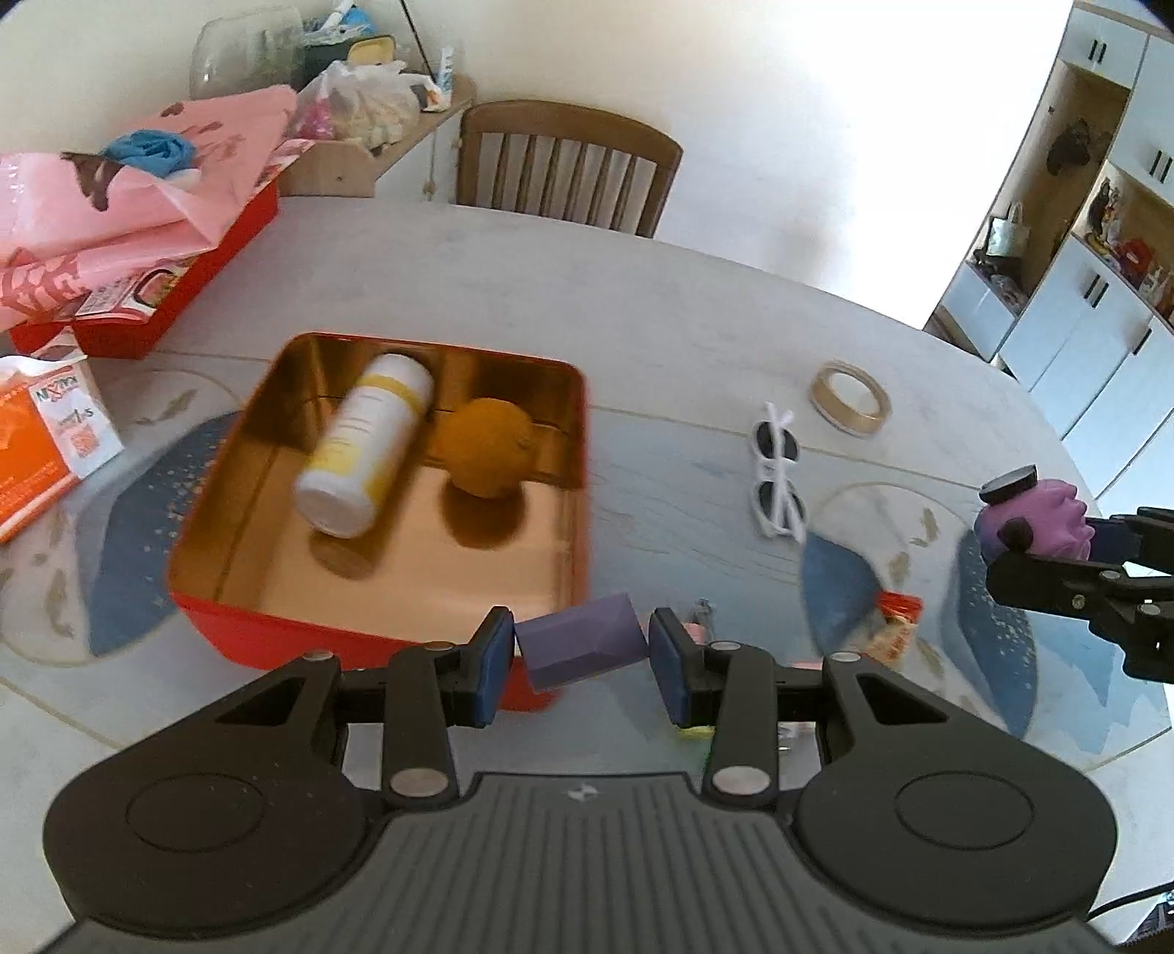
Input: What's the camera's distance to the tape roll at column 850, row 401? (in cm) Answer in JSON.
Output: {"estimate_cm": 46.5}
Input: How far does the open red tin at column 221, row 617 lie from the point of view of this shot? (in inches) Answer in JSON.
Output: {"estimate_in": 7.4}
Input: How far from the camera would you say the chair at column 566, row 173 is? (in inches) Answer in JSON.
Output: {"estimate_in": 41.3}
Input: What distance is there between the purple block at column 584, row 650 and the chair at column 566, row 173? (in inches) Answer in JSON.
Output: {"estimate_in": 46.1}
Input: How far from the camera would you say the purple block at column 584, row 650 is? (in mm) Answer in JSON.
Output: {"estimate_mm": 124}
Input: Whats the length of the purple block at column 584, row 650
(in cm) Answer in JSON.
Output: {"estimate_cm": 2.9}
